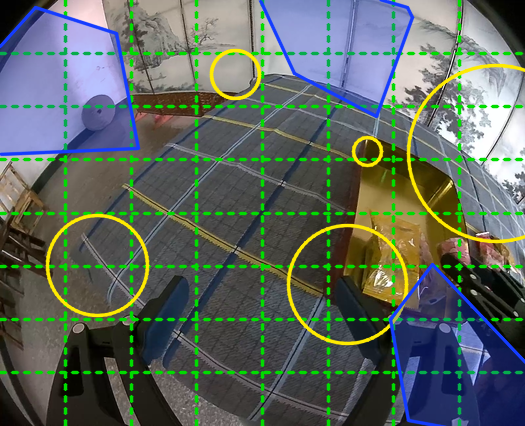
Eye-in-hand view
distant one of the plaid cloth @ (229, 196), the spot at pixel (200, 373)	plaid cloth @ (229, 196)
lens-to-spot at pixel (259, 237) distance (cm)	22.2
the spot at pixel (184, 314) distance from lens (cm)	17.6
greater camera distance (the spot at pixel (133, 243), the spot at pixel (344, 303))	spot at pixel (133, 243)
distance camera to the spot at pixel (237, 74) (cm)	97.5
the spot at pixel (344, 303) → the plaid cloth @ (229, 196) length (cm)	19.7
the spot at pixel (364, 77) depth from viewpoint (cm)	70.9
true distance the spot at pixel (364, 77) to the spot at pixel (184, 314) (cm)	113.5
